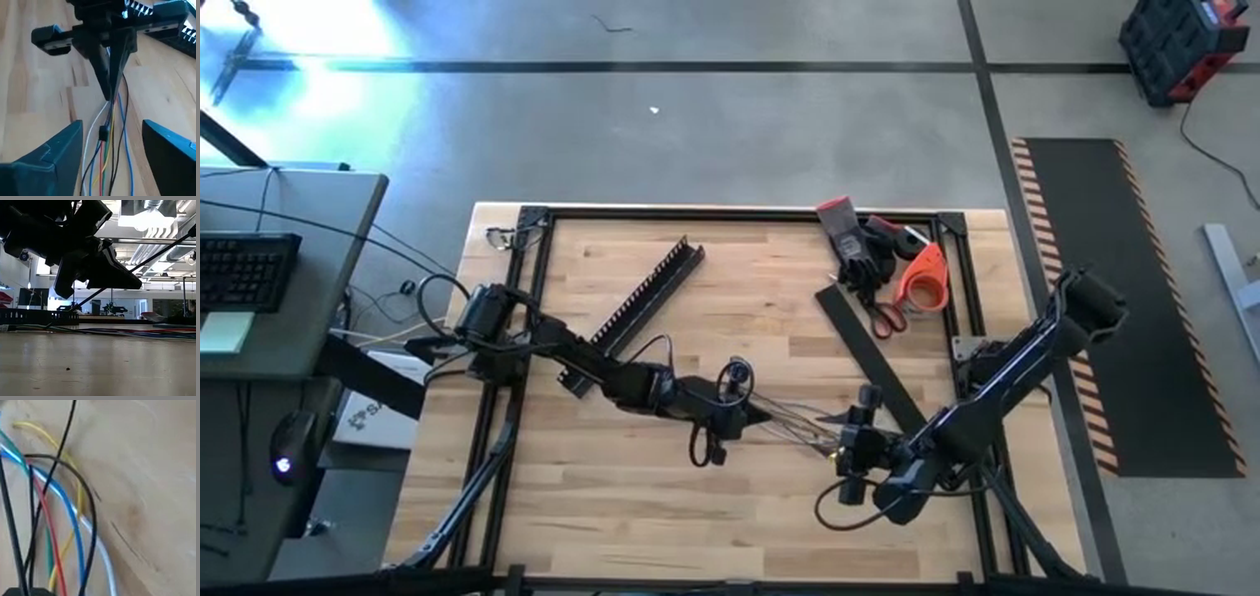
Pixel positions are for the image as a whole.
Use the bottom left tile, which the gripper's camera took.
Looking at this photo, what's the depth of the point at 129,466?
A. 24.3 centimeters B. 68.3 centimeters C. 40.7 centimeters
A

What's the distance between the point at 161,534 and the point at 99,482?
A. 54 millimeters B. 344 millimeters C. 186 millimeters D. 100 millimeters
A

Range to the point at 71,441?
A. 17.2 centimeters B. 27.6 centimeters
B

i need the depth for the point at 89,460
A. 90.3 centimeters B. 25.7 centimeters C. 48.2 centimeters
B

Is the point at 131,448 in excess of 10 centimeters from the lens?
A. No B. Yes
B

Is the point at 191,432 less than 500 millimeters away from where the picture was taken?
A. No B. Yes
B

